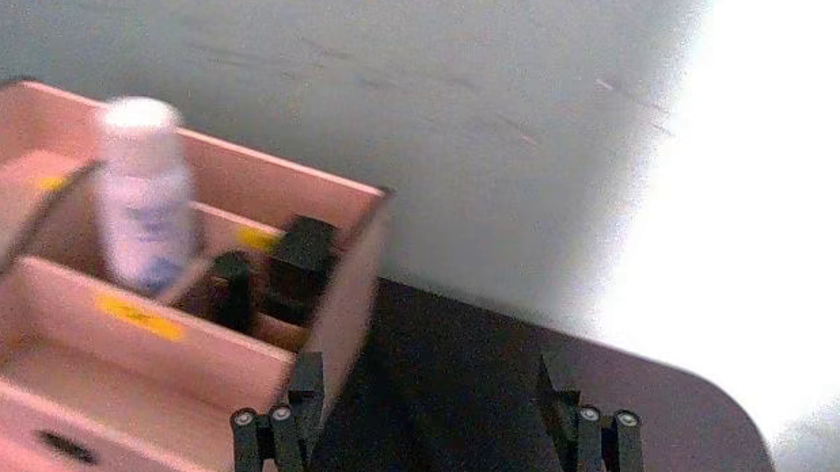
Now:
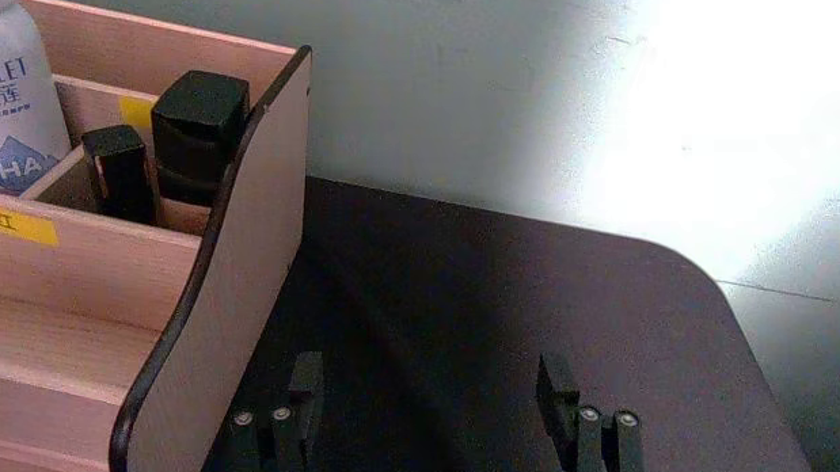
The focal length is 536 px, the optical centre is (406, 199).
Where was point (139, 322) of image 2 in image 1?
[230, 408]
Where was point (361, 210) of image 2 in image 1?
[419, 313]
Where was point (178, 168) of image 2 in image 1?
[279, 295]
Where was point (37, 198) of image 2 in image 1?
[169, 304]
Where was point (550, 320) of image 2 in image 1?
hidden
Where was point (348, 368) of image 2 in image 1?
[393, 464]
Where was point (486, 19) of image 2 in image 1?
[542, 161]
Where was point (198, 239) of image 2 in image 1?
[290, 354]
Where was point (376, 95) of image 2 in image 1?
[441, 213]
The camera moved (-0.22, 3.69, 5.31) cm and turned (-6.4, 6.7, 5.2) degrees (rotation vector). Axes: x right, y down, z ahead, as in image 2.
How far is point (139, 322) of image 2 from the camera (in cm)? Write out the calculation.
In image 1: (230, 408)
Lens distortion: small
With the camera's turn undone = (230, 408) rotated by (6.4, -6.7, -5.2) degrees = (183, 367)
Shift in y = 367 - 322 = 45 px
Pixels from centre = 367 - 199 = 168 px
Depth = (focal length * move down - pixels from centre * move ahead) / shift = (536 * 3.69 - 168 * 5.31) / 45 = (1977.84 - 892.08) / 45 = 1085.76 / 45 = 24.1 cm
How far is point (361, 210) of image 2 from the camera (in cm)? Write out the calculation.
In image 1: (419, 313)
Lens distortion: small
With the camera's turn undone = (419, 313) rotated by (6.4, -6.7, -5.2) degrees = (364, 253)
Shift in y = 253 - 210 = 43 px
Pixels from centre = 253 - 199 = 54 px
Depth = (focal length * move down - pixels from centre * move ahead) / shift = (536 * 3.69 - 54 * 5.31) / 43 = (1977.84 - 286.74) / 43 = 1691.1 / 43 = 39.3 cm
